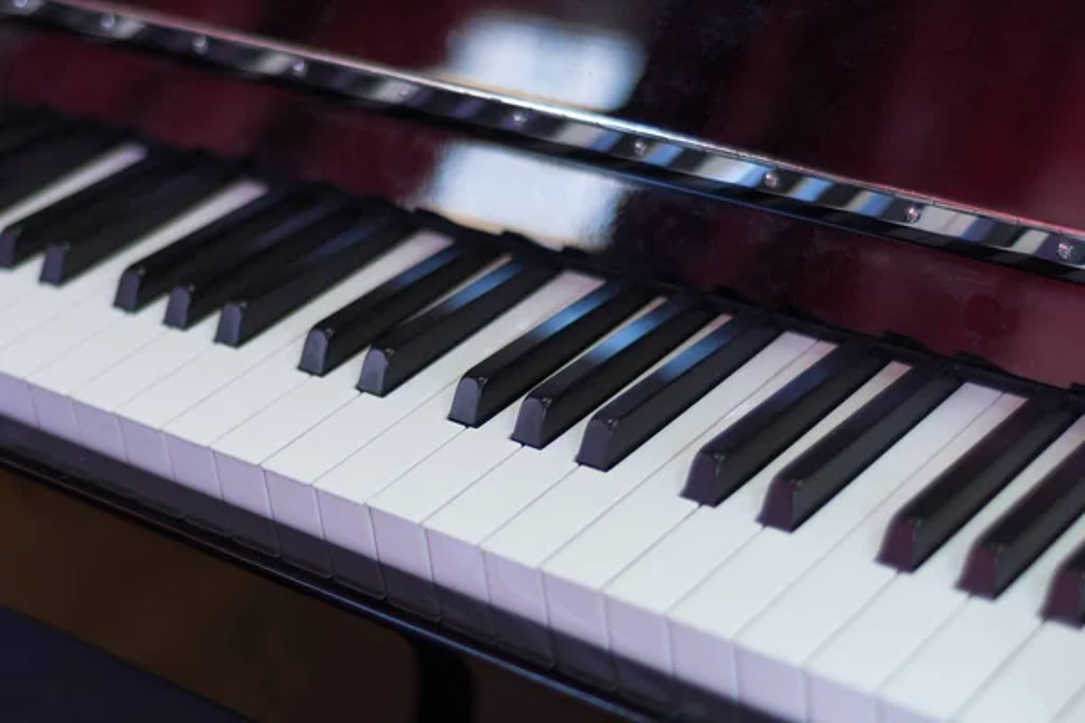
From where the picture was taken, the black key near (x=669, y=391) is about 0.802 m away.
Measured from the camera, the piano key near (x=548, y=537) is 0.745 m away.
The spot at pixel (x=1011, y=528) lies at roughly 0.717 m from the camera.
The depth of the spot at pixel (x=961, y=136) is 0.785 m.
The spot at pixel (x=659, y=181) has a depth from the camera of 0.853 m.
The distance between the lens and the spot at pixel (x=767, y=18) is 0.824 m.
